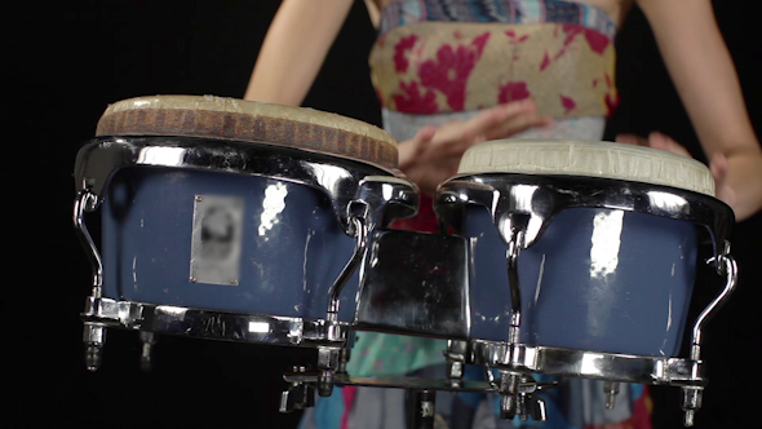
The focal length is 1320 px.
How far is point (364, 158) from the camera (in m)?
0.923
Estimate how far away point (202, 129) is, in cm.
88.8
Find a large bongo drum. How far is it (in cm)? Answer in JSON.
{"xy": [233, 220], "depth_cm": 89.0}
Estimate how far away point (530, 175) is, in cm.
89.9
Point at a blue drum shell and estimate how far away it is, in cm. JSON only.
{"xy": [265, 250], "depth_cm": 89.5}
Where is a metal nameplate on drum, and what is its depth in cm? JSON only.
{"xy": [216, 239], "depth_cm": 89.1}
